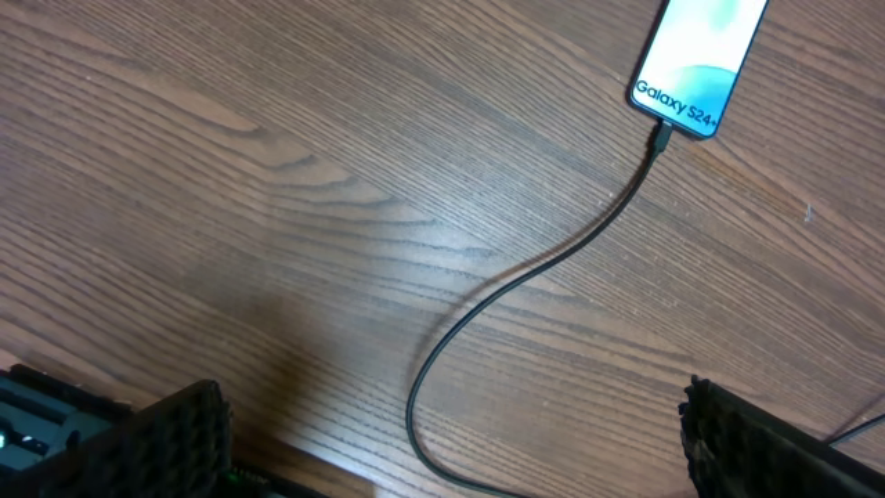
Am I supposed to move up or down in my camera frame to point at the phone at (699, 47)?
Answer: up
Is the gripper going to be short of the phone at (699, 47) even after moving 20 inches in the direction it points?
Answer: No
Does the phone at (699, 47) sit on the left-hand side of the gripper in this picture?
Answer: No
